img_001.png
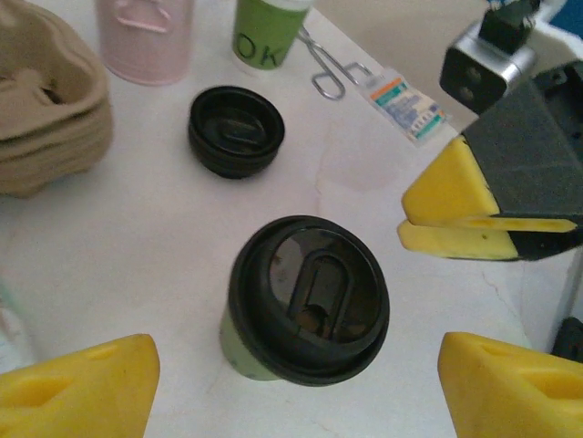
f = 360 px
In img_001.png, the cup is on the left.
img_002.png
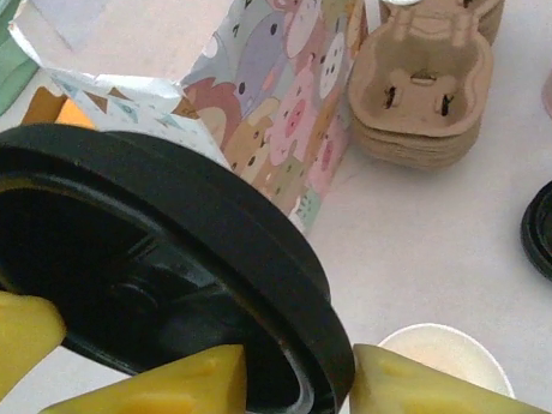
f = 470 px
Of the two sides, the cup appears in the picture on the right.
